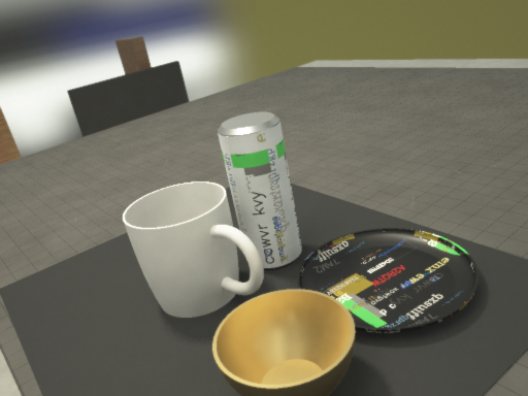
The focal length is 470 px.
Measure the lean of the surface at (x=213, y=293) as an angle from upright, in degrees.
8 degrees.
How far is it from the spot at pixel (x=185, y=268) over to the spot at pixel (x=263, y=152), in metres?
0.11m.
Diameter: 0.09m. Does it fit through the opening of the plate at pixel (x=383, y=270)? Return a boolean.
True
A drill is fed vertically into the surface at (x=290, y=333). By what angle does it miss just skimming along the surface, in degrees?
33 degrees.
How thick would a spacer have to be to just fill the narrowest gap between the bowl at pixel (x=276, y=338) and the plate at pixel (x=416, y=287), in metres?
0.02m.
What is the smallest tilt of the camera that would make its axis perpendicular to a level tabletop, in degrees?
66 degrees.
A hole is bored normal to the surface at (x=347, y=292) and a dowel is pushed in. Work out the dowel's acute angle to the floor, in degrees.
90 degrees.
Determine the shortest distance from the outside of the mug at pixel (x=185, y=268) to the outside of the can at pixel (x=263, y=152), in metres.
0.01m.
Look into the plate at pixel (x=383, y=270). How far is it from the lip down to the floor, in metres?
0.01m.
